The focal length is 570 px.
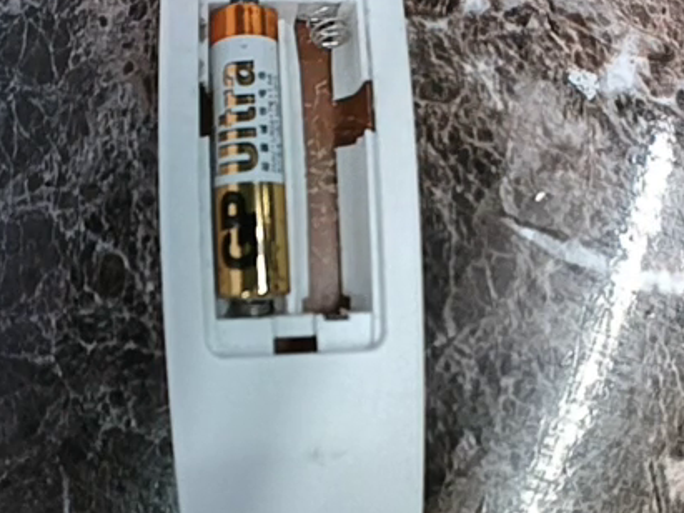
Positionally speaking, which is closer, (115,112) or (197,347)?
(197,347)

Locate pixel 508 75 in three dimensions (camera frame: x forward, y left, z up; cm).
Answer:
(9.7, -3.0, 3.3)

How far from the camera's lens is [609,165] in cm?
9.5

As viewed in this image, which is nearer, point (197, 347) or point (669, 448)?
point (197, 347)

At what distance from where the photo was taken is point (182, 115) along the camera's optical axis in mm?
75

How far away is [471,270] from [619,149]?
37 mm

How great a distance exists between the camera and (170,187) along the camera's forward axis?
0.245ft

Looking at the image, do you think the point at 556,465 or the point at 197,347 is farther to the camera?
the point at 556,465

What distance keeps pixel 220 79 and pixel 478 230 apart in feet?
0.16

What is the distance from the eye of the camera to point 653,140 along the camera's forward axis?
0.312ft

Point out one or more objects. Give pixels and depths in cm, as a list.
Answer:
- white remote control (288, 408): 7.4 cm

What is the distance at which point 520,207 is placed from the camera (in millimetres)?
96

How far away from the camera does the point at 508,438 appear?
0.09m

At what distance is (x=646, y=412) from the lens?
9.4 centimetres

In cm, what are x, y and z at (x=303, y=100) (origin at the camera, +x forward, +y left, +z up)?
(8.4, 0.6, 2.4)

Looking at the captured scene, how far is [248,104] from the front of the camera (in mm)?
76

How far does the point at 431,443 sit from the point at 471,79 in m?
0.06

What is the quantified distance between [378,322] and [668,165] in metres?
0.07
